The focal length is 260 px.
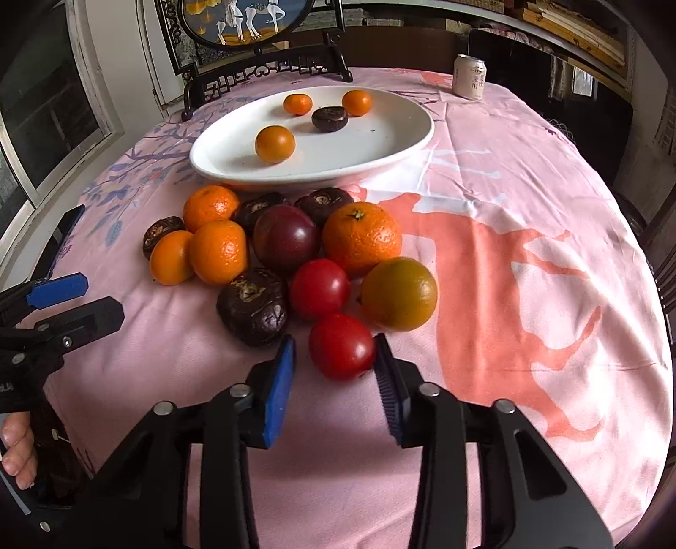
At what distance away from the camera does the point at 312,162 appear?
223mm

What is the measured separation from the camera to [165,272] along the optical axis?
5.58 inches

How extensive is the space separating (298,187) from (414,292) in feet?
0.36

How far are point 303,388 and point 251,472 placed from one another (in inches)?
1.95

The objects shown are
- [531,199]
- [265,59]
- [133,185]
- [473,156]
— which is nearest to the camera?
[531,199]

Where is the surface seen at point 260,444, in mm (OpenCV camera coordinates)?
(-22, 49, 63)

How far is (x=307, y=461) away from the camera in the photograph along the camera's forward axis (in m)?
0.09

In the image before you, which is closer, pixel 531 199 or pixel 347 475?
pixel 347 475

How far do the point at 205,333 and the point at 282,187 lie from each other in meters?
0.11

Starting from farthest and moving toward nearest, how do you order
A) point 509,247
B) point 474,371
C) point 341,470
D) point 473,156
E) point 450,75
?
1. point 450,75
2. point 473,156
3. point 509,247
4. point 474,371
5. point 341,470

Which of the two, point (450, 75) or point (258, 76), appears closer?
point (258, 76)

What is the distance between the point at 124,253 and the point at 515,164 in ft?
1.35

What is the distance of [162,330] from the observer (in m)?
0.14

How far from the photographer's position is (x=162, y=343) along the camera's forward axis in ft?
0.44

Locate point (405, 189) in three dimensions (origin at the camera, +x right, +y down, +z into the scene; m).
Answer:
(0.056, -0.069, 0.195)

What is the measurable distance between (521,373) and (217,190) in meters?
0.23

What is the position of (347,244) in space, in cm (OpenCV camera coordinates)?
(0.7, -1.6, 12.9)

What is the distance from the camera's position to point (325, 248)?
0.14m

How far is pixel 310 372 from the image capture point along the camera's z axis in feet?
0.40

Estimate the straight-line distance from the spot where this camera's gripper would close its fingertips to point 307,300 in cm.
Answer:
2.9

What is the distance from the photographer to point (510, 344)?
11.5 cm

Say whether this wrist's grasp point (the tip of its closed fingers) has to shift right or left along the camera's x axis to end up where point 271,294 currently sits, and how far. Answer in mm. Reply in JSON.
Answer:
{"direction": "left", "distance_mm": 32}

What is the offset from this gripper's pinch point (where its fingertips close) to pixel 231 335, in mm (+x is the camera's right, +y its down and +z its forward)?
(-59, -3, 6)

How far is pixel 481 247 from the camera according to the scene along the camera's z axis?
153 millimetres

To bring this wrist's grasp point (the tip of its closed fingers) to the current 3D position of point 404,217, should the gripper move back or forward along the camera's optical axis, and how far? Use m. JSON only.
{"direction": "forward", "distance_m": 0.049}

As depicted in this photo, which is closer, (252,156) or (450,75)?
(252,156)

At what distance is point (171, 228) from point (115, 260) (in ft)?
0.29
